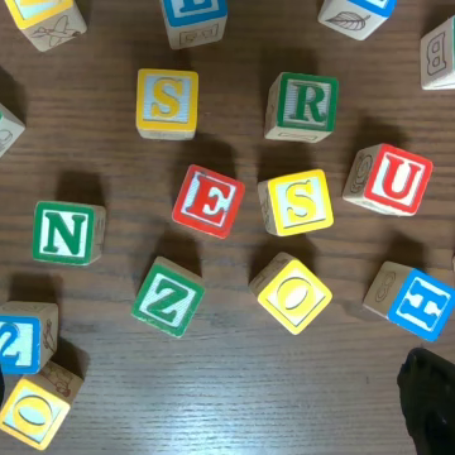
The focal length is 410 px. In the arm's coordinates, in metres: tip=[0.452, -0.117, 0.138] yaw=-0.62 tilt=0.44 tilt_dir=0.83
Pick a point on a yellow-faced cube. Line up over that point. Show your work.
Yellow-faced cube: at (167, 87)
Where the gripper would land: (182, 289)
Error right in the picture ≈ -0.009 m
Error up in the picture ≈ 0.100 m
Picture right, in the arm's axes = (cos(yaw), sin(yaw)) = (cos(-0.62), sin(-0.62)) = (0.814, -0.581)
Picture up, in the arm's axes = (-sin(yaw), cos(yaw)) = (0.581, 0.814)
Move = error right × picture right + error up × picture up = -0.009 × (0.814, -0.581) + 0.100 × (0.581, 0.814) = (0.051, 0.087) m
Goal = tip + move = (0.452, -0.117) + (0.051, 0.087) = (0.503, -0.030) m
Distance to move = √(0.051² + 0.087²) = 0.101 m
Lined up to begin with (within 0.02 m)? 0.101 ≥ 0.02, so no
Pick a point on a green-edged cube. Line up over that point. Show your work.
Green-edged cube: at (171, 295)
Where the gripper would land: (182, 289)
Error right in the picture ≈ -0.006 m
Error up in the picture ≈ -0.003 m
Picture right, in the arm's axes = (cos(yaw), sin(yaw)) = (cos(-0.62), sin(-0.62)) = (0.814, -0.581)
Picture up, in the arm's axes = (-sin(yaw), cos(yaw)) = (0.581, 0.814)
Move = error right × picture right + error up × picture up = -0.006 × (0.814, -0.581) + (-0.003) × (0.581, 0.814) = (-0.007, 0.001) m
Goal = tip + move = (0.452, -0.117) + (-0.007, 0.001) = (0.445, -0.116) m
Distance to move = √((-0.007)² + 0.001²) = 0.007 m
Lined up to begin with (within 0.02 m)? 0.007 < 0.02, so yes
